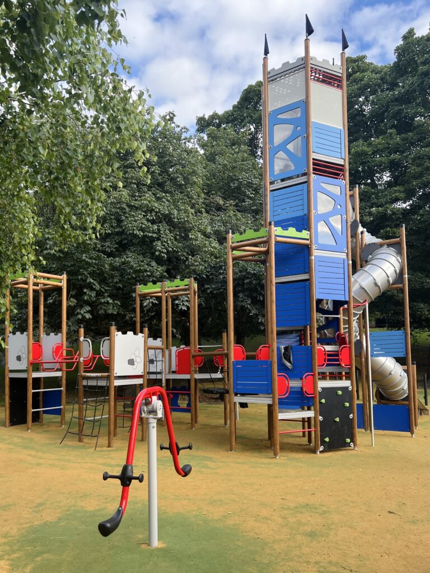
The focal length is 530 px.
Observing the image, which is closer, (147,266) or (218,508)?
(218,508)

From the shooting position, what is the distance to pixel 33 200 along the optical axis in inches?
301

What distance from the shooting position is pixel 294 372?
8.42m

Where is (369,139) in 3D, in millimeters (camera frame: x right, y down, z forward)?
(7333, -6962, 24953)

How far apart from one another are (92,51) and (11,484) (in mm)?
4956

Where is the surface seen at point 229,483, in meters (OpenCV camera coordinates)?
(0.17, 2.33, 6.22)

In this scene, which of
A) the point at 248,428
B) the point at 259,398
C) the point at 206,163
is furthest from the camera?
the point at 206,163

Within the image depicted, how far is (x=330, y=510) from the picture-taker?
202 inches

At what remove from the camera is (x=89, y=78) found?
19.0 feet

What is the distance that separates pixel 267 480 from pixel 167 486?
123 centimetres

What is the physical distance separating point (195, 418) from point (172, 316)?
25.9 feet

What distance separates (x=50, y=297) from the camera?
51.7 ft

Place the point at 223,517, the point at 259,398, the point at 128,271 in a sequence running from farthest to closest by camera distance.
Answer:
the point at 128,271, the point at 259,398, the point at 223,517

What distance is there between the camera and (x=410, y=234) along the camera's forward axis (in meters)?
21.2

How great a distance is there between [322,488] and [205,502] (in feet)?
4.77

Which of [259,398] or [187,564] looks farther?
[259,398]

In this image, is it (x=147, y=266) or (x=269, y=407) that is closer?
(x=269, y=407)

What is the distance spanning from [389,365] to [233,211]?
1082 centimetres

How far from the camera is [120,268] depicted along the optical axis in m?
16.0

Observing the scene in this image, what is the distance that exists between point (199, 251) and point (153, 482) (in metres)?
13.8

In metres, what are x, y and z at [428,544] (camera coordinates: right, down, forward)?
(1.69, 2.05, 4.18)

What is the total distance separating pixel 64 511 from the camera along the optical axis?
512 centimetres

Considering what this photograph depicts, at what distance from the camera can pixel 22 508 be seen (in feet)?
17.1
